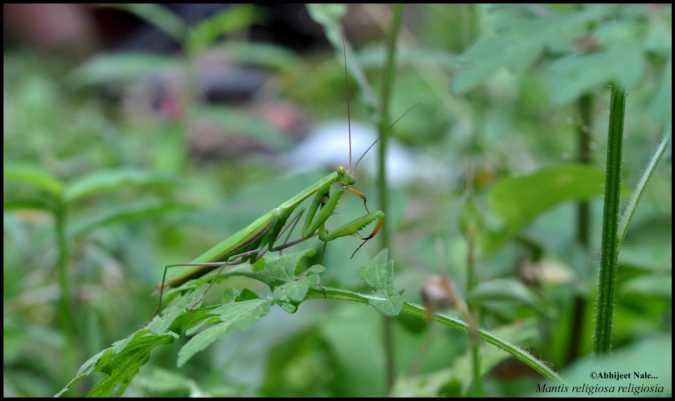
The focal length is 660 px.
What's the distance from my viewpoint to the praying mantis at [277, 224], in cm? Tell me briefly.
18.7 cm.
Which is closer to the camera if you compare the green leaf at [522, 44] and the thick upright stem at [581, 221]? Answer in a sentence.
It looks like the green leaf is nearer.
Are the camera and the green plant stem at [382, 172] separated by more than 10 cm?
yes
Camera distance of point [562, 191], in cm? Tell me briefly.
Estimated at 20.3 cm.
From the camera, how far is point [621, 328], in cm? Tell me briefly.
23.2 cm.
